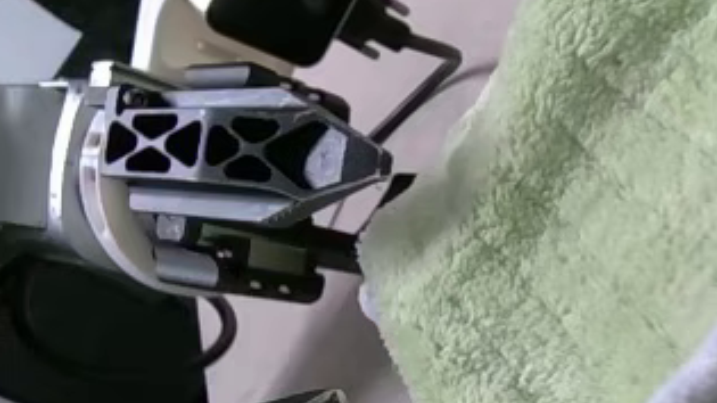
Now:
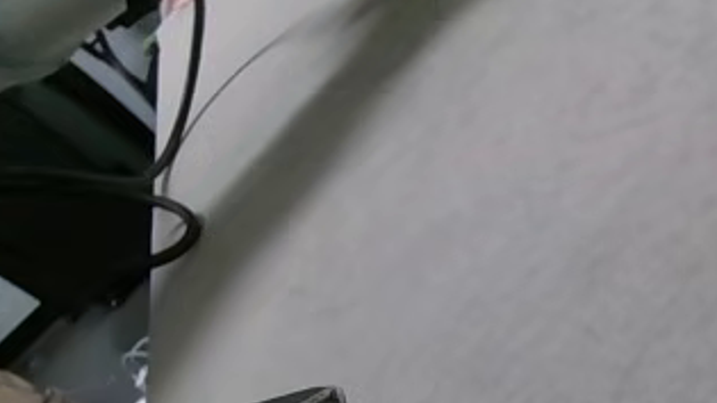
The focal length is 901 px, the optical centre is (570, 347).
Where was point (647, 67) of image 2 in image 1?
hidden
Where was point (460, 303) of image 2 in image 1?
hidden
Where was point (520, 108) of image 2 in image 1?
hidden
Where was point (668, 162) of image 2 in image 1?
hidden
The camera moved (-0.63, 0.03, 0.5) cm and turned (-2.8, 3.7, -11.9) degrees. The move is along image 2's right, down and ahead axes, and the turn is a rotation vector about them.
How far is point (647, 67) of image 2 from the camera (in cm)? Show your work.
Match in image 1: hidden, so can't triangulate
Depth ≈ 22.3 cm
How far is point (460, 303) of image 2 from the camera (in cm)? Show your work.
Match in image 1: hidden, so can't triangulate
Depth ≈ 22.0 cm
